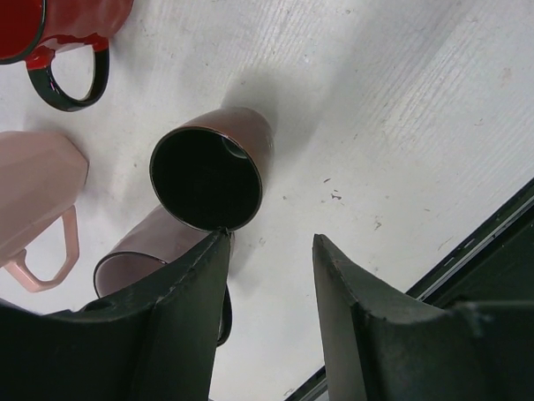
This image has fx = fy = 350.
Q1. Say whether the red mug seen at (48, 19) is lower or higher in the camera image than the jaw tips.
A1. Higher

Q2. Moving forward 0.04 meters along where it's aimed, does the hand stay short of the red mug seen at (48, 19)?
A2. Yes

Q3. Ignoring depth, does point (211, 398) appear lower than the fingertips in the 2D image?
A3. Yes

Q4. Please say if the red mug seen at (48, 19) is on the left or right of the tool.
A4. Left!

